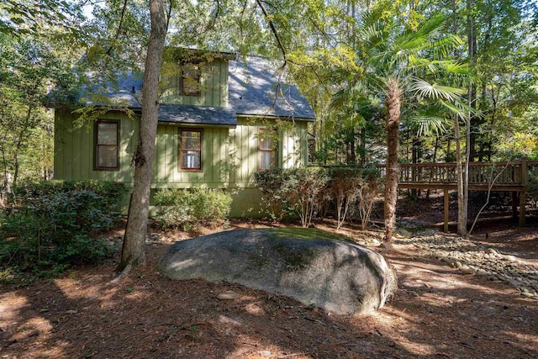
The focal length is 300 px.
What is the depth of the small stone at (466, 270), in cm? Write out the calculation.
Edge pixels: (459, 267), (473, 273)
Actual size ≈ 34.6 cm
Size in pixels = √((473 − 459)² + (273 − 267)²) = 15 px
Distance from the camera = focal length × actual size ÷ size in pixels = 300 × 34.6 ÷ 15 = 692.0 cm
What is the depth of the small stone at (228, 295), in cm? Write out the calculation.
Edge pixels: (216, 295), (238, 295)
Actual size ≈ 26.3 cm
Size in pixels = 238 − 216 = 22 px
Distance from the camera = focal length × actual size ÷ size in pixels = 300 × 26.3 ÷ 22 = 358.6 cm
